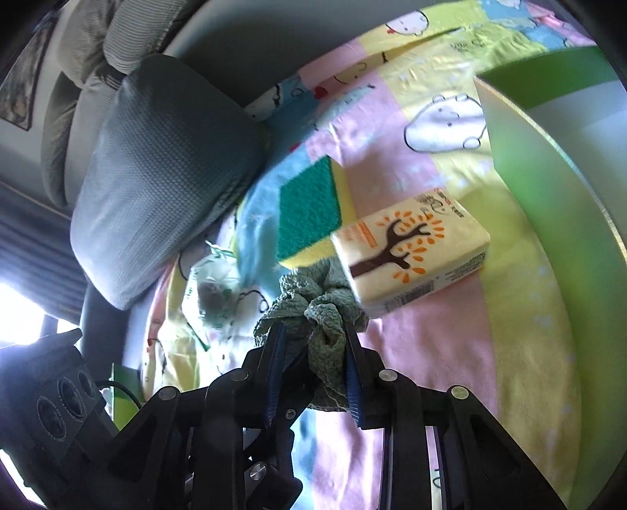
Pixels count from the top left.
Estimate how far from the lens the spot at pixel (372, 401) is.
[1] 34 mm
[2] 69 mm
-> [2]
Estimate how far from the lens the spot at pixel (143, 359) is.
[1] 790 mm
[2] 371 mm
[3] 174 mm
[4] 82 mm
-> [2]
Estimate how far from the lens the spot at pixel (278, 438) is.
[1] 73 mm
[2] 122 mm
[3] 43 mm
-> [1]
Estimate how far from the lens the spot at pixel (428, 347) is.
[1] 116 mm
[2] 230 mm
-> [1]
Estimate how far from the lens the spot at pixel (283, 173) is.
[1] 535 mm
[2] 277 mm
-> [2]
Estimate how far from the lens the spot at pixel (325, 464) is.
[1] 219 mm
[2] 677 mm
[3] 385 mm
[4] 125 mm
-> [4]
